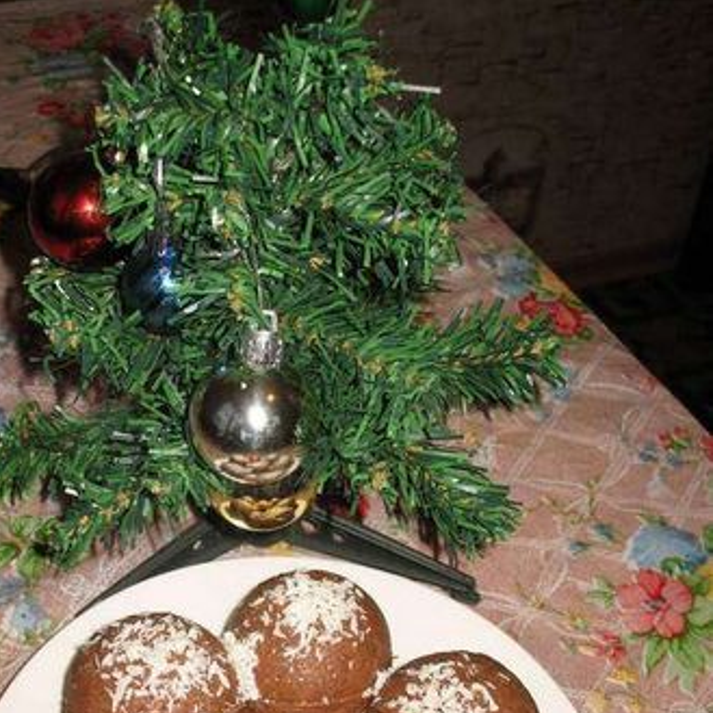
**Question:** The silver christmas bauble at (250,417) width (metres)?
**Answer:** About 0.038 metres

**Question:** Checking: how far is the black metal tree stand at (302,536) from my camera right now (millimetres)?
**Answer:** About 678 millimetres

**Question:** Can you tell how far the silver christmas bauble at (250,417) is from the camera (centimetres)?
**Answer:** About 55.9 centimetres

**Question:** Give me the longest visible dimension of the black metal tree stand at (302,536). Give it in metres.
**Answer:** About 0.150 metres

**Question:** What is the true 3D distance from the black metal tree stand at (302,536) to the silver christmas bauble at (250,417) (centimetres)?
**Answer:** About 12.9 centimetres

